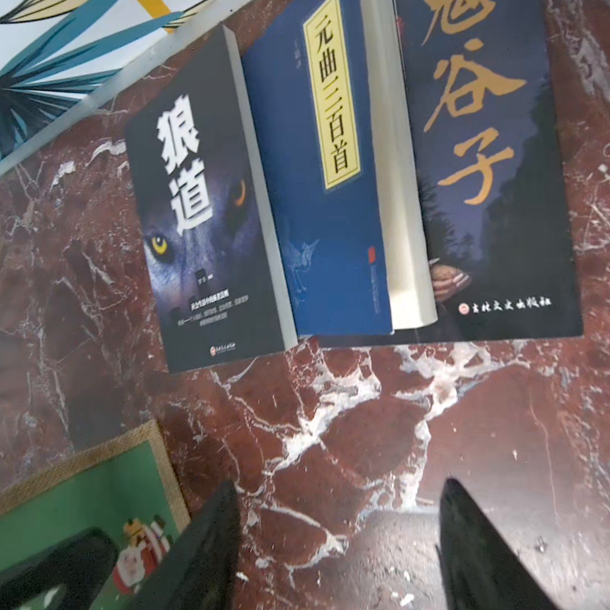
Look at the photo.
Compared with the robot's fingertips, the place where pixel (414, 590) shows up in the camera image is lower.
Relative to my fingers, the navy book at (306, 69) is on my left.
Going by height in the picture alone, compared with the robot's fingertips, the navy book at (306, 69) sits higher.
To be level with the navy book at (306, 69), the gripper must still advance 18 centimetres.
